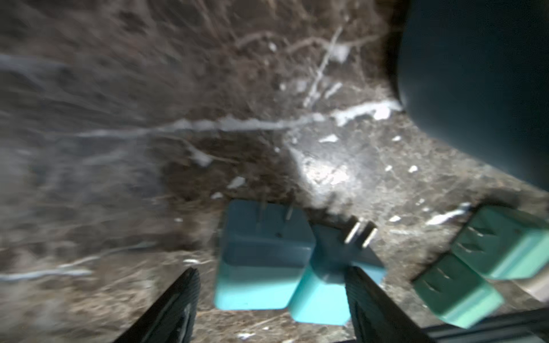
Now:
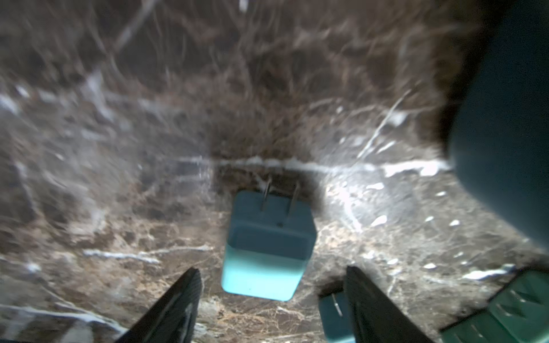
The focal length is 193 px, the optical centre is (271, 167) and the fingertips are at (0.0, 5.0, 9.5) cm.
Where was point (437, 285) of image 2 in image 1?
[404, 237]
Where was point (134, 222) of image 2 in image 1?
[40, 229]
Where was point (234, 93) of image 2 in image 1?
[131, 34]
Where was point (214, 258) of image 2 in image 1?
[160, 255]
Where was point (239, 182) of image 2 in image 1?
[168, 156]
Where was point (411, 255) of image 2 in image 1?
[375, 211]
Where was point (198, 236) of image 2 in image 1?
[132, 232]
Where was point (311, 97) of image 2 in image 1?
[234, 32]
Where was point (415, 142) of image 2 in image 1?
[362, 81]
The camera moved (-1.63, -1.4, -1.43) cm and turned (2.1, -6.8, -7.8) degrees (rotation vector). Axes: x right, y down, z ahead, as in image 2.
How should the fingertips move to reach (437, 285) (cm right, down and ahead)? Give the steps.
In image 1: (404, 237)
Lens distortion: small, but non-square pixels can throw off triangulation
Depth by eye ≈ 13.2 cm
Right of the camera ≈ 11.5 cm
Down from the camera ≈ 7.6 cm
From the fingertips = (right, down, depth) − fingertips = (11.5, 7.6, 13.2) − (0.0, 5.0, 9.5) = (11.5, 2.6, 3.7) cm
Is that point where the fingertips would close? no
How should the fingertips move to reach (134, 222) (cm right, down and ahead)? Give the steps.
In image 1: (40, 229)
Lens distortion: small
With the camera's turn undone = (40, 229) rotated by (-2.1, 6.8, 7.8) degrees = (82, 202)
Parallax in x = 82 − 134 = -52 px
Pixels from centre = 82 − 271 = -189 px
Depth = (focal length × move right − pixels from centre × move ahead) ÷ parallax = (193 × (-1.63) − (-189) × (-1.43)) ÷ (-52) = (-314.59 − 270.27) ÷ (-52) = -584.86 ÷ (-52) = 11.2 cm
Right of the camera ≈ -7.9 cm
Down from the camera ≈ 3.0 cm
From the fingertips = (right, down, depth) − fingertips = (-7.9, 3.0, 11.2) − (0.0, 5.0, 9.5) = (-7.9, -2.0, 1.7) cm
Is that point where the fingertips would close? no
